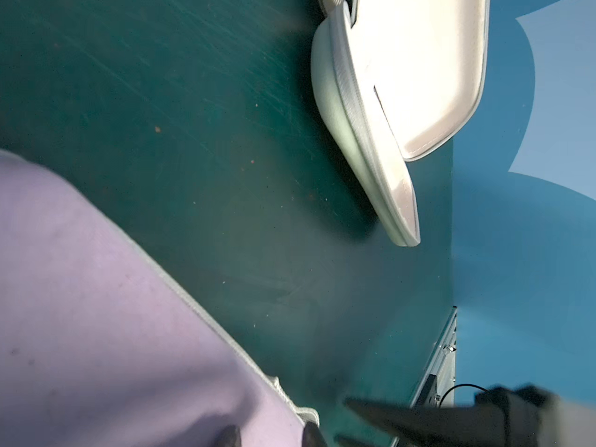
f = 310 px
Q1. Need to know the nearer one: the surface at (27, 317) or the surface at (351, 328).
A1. the surface at (27, 317)

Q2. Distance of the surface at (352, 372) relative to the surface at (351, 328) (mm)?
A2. about 34 millimetres

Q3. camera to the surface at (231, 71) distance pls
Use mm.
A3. about 125 millimetres

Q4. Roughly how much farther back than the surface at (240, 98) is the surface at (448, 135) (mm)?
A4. about 185 millimetres

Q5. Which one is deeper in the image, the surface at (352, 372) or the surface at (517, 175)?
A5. the surface at (517, 175)

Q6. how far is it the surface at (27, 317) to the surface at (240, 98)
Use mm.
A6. about 100 millimetres

